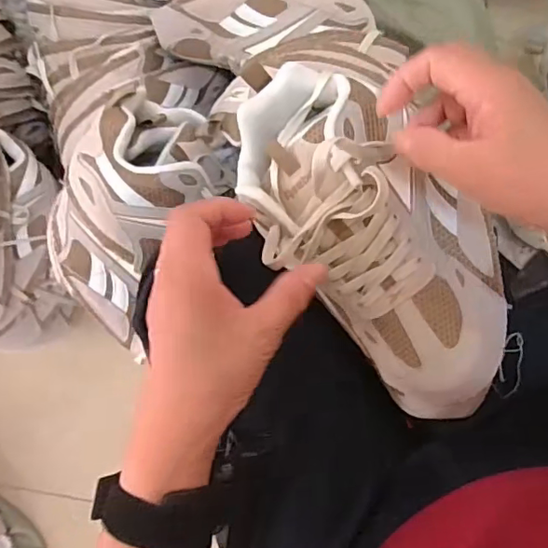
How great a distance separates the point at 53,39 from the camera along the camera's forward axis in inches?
23.72

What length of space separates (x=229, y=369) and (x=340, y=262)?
0.109 metres

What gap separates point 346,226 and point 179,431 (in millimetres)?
160

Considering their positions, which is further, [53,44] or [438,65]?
[53,44]

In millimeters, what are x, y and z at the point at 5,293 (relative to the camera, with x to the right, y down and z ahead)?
(-288, 21, 647)

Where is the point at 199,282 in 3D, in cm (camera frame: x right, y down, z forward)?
(-3.7, 0.5, 29.7)

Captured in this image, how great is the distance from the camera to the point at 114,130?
1.446ft

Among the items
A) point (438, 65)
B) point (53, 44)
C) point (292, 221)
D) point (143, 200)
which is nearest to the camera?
point (438, 65)

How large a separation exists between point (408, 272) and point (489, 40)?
0.434 m

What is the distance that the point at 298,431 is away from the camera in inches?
15.23

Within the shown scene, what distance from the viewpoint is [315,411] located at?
15.32 inches

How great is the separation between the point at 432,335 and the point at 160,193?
24.3 cm

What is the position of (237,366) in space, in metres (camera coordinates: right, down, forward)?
(-0.017, 0.050, 0.292)

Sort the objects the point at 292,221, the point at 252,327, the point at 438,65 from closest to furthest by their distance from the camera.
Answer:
the point at 438,65
the point at 252,327
the point at 292,221

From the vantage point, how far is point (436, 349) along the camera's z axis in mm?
331

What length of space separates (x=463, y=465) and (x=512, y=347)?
0.098 meters

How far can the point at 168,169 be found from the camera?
0.440 meters

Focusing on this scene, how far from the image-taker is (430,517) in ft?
0.934

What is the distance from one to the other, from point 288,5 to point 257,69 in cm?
15.1

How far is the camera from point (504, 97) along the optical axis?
239 millimetres

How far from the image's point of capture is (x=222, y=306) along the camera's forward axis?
0.296 metres

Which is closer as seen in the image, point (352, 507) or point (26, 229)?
point (352, 507)

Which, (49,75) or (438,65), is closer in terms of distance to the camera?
(438,65)
